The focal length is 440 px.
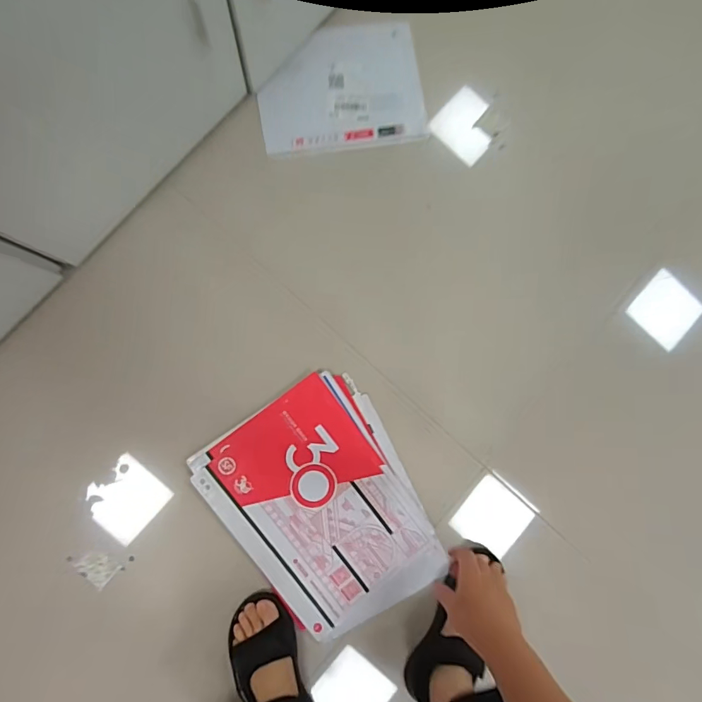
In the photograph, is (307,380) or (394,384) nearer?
(307,380)

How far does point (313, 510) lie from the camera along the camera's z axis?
0.701 metres

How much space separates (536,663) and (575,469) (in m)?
1.834

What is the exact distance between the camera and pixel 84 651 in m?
1.027

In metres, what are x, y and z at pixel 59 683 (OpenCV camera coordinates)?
(-0.663, 0.756, 1.001)

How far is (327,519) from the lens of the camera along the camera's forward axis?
2.308ft

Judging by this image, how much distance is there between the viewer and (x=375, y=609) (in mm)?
702

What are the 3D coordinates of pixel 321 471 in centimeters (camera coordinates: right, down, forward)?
(-4.8, 19.2, 70.4)

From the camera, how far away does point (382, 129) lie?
75.2 centimetres

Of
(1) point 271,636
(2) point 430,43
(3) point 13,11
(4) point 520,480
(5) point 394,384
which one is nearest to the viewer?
(3) point 13,11

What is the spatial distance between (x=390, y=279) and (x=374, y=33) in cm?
42.5

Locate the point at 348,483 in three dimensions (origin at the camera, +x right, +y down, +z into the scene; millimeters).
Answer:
(-4, 214, 708)

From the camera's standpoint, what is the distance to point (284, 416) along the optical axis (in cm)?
70.1

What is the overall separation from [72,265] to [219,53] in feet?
1.235

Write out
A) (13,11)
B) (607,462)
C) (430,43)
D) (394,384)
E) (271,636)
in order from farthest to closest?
(607,462), (430,43), (394,384), (271,636), (13,11)

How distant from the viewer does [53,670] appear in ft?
3.314

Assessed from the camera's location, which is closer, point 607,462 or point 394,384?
point 394,384

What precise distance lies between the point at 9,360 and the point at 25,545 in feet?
1.929

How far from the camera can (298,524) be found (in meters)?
0.697

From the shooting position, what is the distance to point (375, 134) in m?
0.756

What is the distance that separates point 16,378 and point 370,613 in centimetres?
69.9

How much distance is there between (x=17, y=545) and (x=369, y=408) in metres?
0.924

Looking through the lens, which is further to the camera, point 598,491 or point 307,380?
point 598,491
